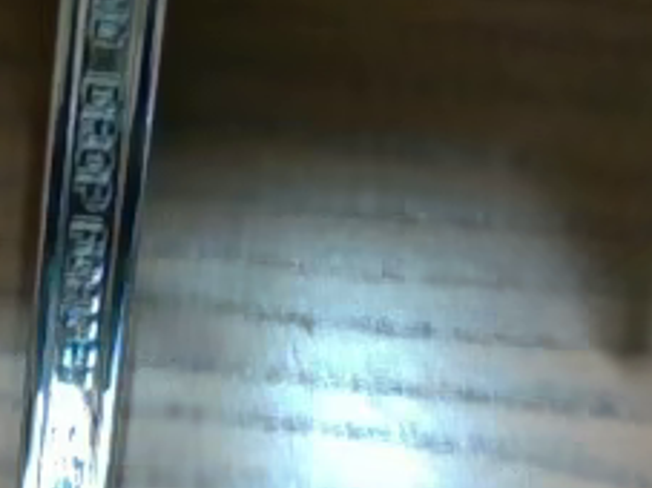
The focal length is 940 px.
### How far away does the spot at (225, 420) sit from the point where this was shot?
~11.3cm

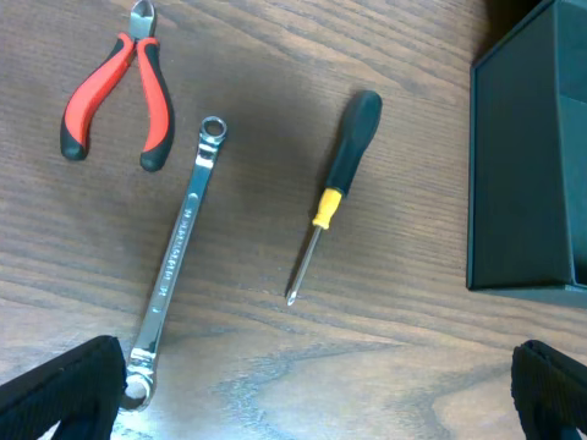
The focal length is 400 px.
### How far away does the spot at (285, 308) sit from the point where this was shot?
~23.6cm

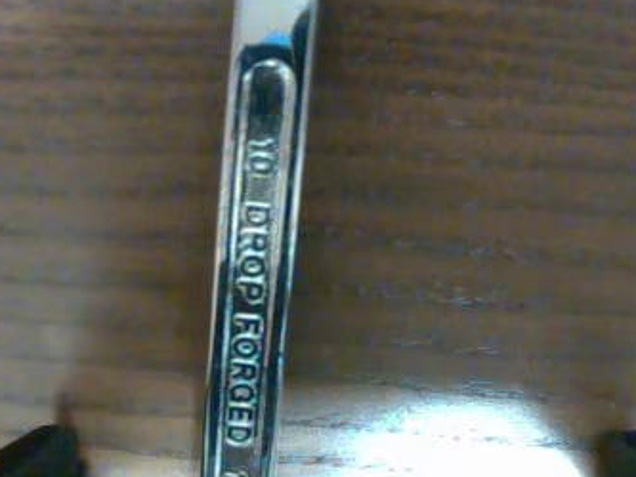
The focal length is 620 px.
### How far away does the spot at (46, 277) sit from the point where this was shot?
~9.0cm

